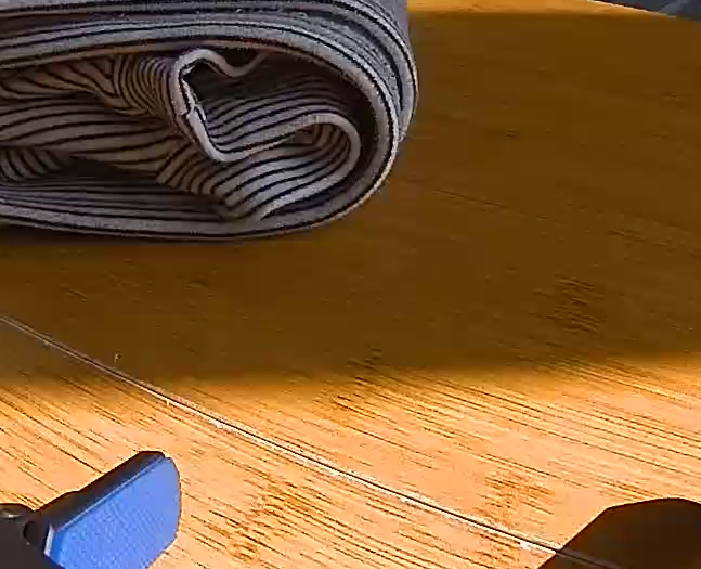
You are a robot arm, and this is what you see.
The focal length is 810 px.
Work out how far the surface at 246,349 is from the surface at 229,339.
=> About 0.6 cm.
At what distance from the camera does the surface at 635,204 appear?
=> It's roughly 21.1 cm from the lens.
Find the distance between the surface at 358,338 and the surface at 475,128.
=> Roughly 9.4 cm.
